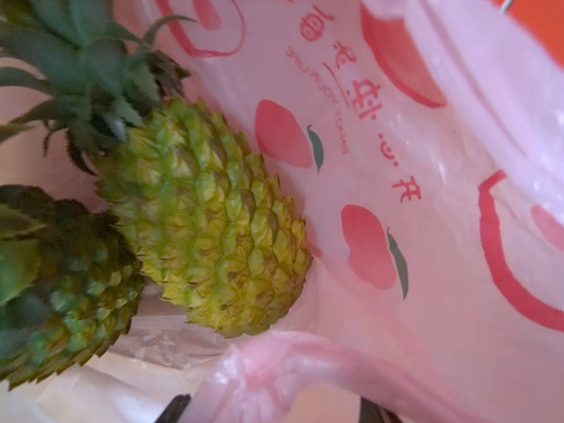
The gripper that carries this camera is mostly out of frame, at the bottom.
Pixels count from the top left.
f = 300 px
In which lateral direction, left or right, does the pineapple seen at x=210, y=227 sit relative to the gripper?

left

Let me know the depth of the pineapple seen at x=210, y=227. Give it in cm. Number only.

16.6

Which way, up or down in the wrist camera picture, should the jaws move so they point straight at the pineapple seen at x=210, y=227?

up

